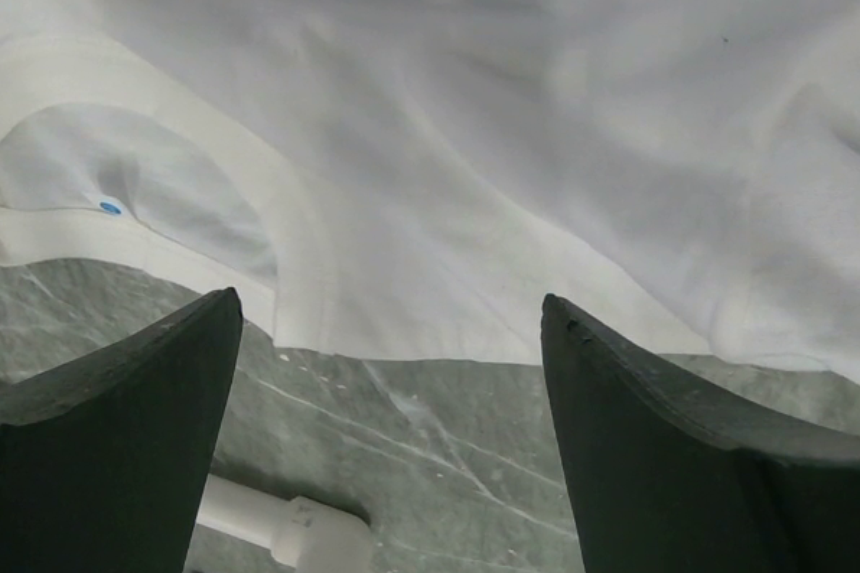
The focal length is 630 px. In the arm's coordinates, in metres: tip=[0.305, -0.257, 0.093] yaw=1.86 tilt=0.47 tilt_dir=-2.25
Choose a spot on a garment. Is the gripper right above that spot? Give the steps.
Garment: pixel (642, 100)
Where the gripper would land: (459, 180)
Offset right in the image ≈ 0.054 m
Offset up in the image ≈ 0.036 m
Image right, in the arm's axes = (cos(yaw), sin(yaw)) = (cos(1.86), sin(1.86)) = (-0.285, 0.958)
Image up, in the arm's axes = (-sin(yaw), cos(yaw)) = (-0.958, -0.285)
Move = offset right × image right + offset up × image up = 0.054 × (-0.285, 0.958) + 0.036 × (-0.958, -0.285) = (-0.050, 0.041) m
Goal = tip + move = (0.305, -0.257) + (-0.050, 0.041) = (0.255, -0.216) m
Distance to move = √((-0.050)² + 0.041²) = 0.065 m
Lined up (within 0.02 m)? 0.065 ≥ 0.02, so no
